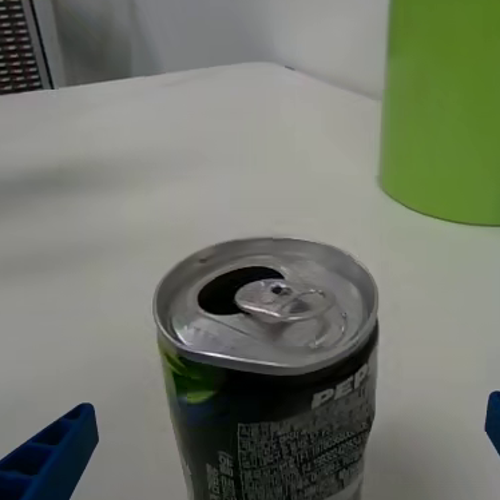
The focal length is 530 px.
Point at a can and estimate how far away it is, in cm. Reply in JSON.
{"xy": [270, 423], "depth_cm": 11.1}
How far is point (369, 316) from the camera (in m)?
0.12
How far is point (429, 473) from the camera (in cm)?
20.1
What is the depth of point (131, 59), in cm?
149.5
